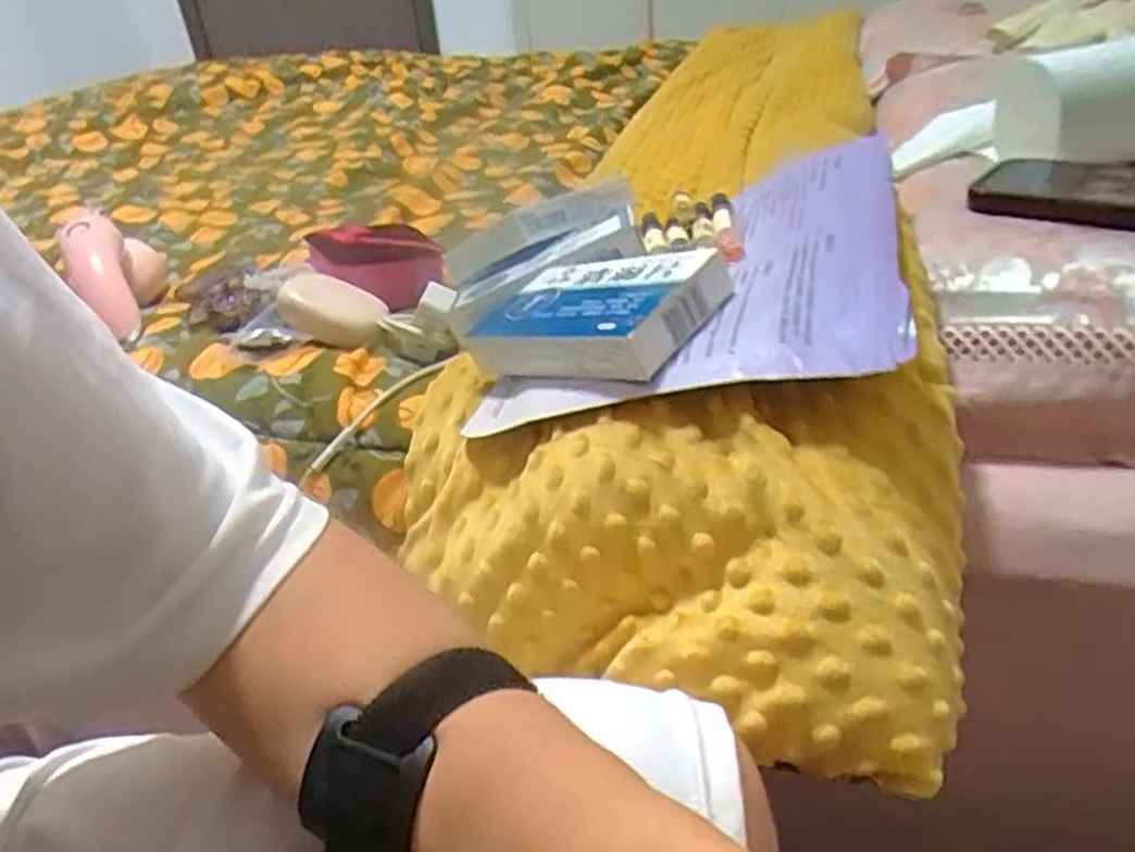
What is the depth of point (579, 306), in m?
0.439
